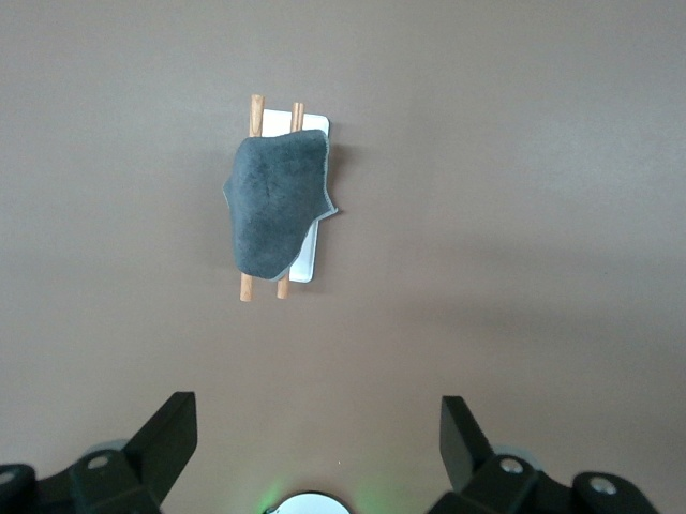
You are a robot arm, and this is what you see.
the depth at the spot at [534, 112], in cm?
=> Roughly 56.7 cm
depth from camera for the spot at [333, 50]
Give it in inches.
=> Roughly 22.4 in
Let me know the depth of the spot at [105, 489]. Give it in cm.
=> Roughly 10.1 cm
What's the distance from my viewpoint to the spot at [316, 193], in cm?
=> Roughly 54.9 cm
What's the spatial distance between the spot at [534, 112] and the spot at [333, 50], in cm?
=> Roughly 28.9 cm
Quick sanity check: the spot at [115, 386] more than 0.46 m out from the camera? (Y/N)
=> Y
